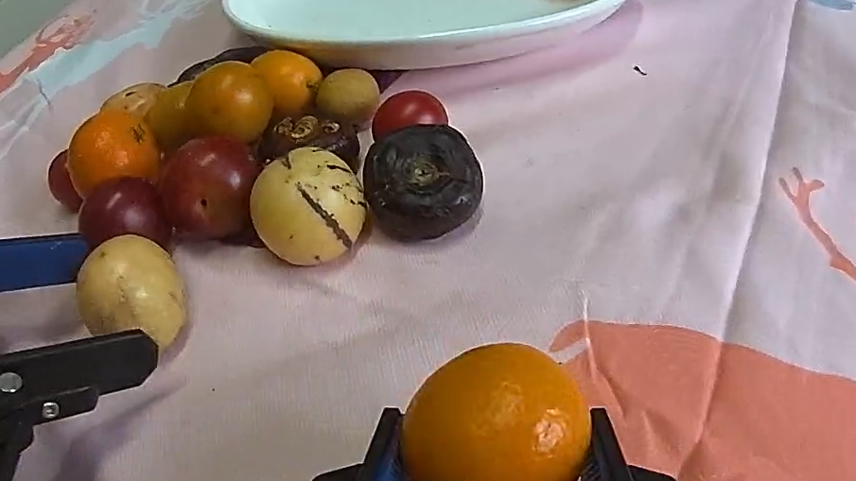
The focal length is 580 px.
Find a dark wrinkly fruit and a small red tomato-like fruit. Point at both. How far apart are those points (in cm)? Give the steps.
Dark wrinkly fruit: pixel (423, 178), depth ≈ 19.4 cm
Small red tomato-like fruit: pixel (207, 178), depth ≈ 18.5 cm
Offset across the image ≈ 7.7 cm
Depth offset = 19.4 − 18.5 = 0.9 cm
Straight-line distance = √(offset across the image² + depth offset²) = √(7.7² + 0.9²) = 7.8 cm
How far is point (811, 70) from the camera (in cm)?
27.0
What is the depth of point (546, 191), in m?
0.215
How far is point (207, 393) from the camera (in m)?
0.159
